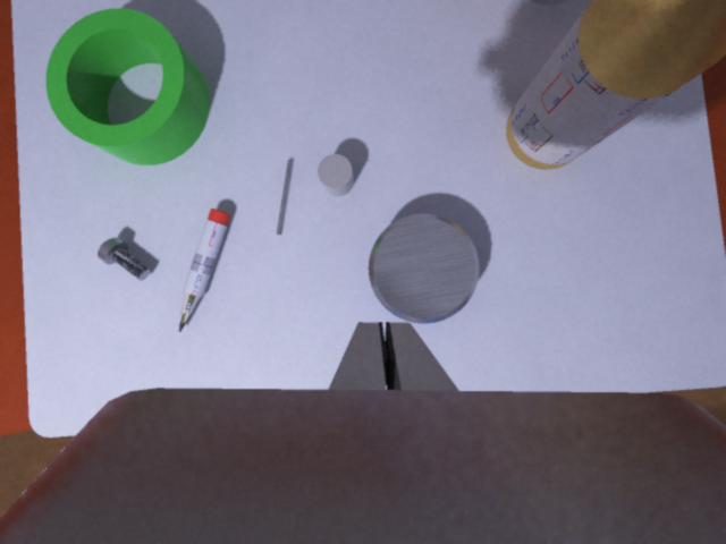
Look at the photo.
lateral/vertical alignment correction for the driver bit at [284, 197]
Report lengths in cm. Number only. Positive means left and up.
=> 7.2, 1.6
Is my end effector aligned on the can at [423, 269] inside 2.6 centimeters?
=> no
How far should I advance the hand so its fingertips are level with the cylinder at [336, 175] (cm)? Number only.
=> 20.3
where's the spot at [435, 30] from the tool tip, lateral vertical and depth
Report lengths in cm. Number only. Use signs: + is left and up and forward.
=> -5.8, 15.3, 27.6
